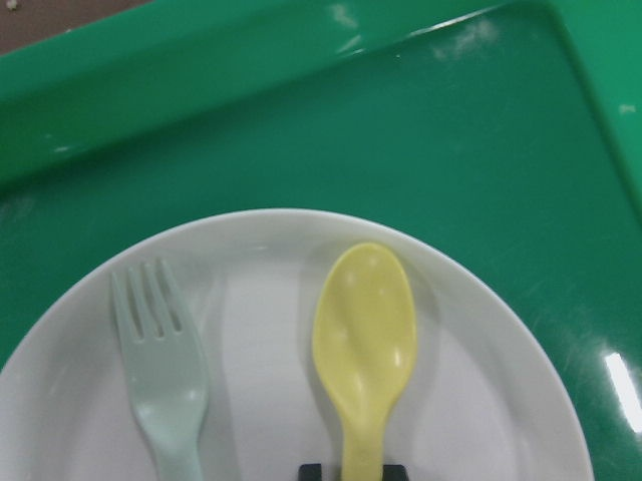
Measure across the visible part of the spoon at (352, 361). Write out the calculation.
Real span ≈ 3.2 cm
Edge pixels: (314, 361), (414, 361)
Apparent span = 414 - 314 = 100 px
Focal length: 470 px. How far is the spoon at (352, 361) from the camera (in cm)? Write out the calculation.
Depth = focal length * real span / apparent span = 470 * 3.2 / 100 = 15.0 cm
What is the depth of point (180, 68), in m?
0.147
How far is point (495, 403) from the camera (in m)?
0.156
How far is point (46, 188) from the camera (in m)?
0.162
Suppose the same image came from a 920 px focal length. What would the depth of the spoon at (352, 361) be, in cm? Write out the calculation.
Depth = focal length * real span / apparent span = 920 * 3.2 / 100 = 29.4 cm
